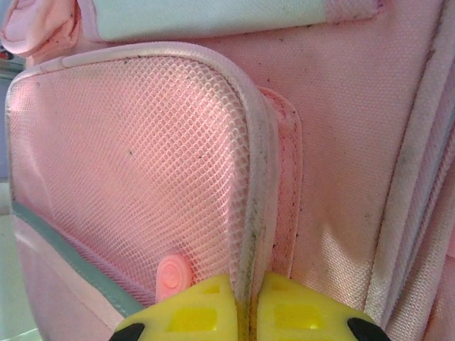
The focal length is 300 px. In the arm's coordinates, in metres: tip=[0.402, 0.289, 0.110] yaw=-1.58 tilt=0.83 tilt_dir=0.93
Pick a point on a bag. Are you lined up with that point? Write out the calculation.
Bag: at (297, 141)
Where the gripper would land if lowered straight down: (283, 271)
Gap right in the image ~ 0.010 m
Gap up in the image ~ 0.046 m
Image right, in the arm's axes = (cos(yaw), sin(yaw)) = (cos(-1.58), sin(-1.58)) = (-0.009, -1.000)
Image up, in the arm's axes = (-sin(yaw), cos(yaw)) = (1.000, -0.009)
Move = gap right * image right + gap up * image up = 0.010 * (-0.009, -1.000) + 0.046 * (1.000, -0.009) = (0.046, -0.010) m
Goal = tip + move = (0.402, 0.289) + (0.046, -0.010) = (0.448, 0.279) m
Length of the move = sqrt(0.046**2 + (-0.010)**2) = 0.047 m
Lined up (within 0.02 m)? 0.047 >= 0.02, so no
